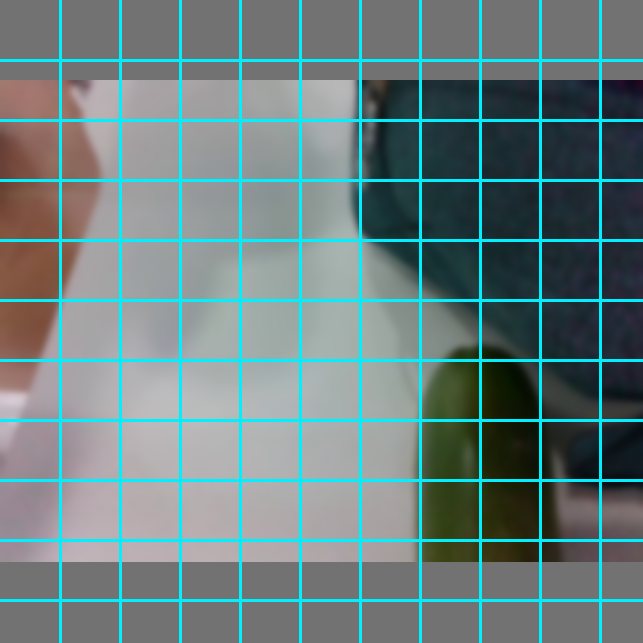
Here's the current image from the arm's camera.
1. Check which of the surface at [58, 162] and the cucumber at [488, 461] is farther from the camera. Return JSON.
{"value": "surface at [58, 162]"}
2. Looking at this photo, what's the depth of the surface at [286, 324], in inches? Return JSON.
{"value_in": 10.2}
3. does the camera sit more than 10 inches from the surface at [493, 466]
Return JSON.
{"value": false}
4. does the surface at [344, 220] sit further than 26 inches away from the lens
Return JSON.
{"value": false}
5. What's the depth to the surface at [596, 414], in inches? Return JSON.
{"value_in": 9.2}
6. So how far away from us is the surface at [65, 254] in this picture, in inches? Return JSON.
{"value_in": 47.8}
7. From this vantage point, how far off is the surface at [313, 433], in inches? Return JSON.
{"value_in": 9.4}
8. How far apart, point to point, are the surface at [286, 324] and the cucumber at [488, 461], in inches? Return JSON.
{"value_in": 4.3}
